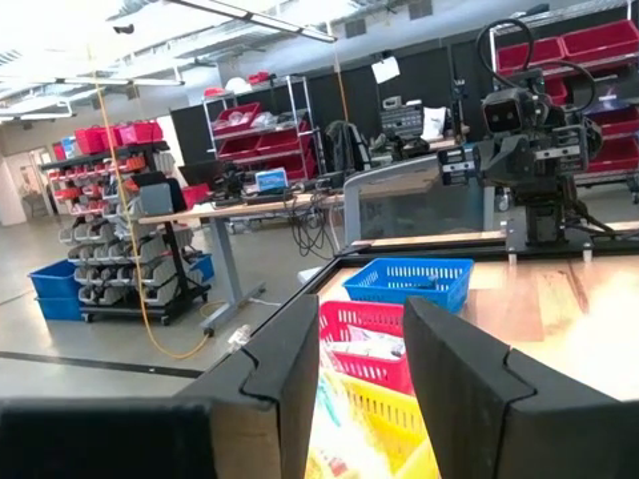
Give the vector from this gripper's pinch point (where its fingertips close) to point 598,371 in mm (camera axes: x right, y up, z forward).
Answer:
(252, -105, 289)

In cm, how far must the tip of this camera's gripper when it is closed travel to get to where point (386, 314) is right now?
39.8

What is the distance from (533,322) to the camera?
50.6cm

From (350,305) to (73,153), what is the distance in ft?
10.514

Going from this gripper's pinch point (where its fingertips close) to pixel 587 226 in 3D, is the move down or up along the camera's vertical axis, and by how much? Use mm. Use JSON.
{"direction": "up", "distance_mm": 41}

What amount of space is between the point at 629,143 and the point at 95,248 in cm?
430.0

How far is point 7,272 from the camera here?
16.441ft

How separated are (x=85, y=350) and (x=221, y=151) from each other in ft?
10.446

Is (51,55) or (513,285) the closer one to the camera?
(513,285)

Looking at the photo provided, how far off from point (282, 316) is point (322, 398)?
0.275 m

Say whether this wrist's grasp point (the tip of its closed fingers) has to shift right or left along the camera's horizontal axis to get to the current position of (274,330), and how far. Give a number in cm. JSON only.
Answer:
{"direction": "left", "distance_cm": 2.0}

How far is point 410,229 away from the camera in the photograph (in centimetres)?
115.5

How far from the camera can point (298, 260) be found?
12.835 ft

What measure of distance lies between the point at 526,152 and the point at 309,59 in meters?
4.894

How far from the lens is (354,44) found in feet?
15.704

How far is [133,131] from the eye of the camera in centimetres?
282.4

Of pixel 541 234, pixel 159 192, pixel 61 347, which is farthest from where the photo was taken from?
pixel 61 347

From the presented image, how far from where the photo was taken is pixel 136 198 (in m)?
2.857

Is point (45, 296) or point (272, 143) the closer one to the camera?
point (45, 296)

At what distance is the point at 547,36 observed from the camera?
386.1cm

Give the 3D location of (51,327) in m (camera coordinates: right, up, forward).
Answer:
(-2.181, -0.721, 3.497)

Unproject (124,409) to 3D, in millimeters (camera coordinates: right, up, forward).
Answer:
(-16, -14, 36)

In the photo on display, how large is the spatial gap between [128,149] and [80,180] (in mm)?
631

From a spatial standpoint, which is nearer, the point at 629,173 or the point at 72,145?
the point at 72,145

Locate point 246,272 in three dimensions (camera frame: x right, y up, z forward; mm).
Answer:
(-644, -291, 3849)

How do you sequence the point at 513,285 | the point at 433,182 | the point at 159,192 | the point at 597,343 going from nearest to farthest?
the point at 597,343, the point at 513,285, the point at 433,182, the point at 159,192

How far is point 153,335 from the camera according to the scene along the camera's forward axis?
2.994 metres
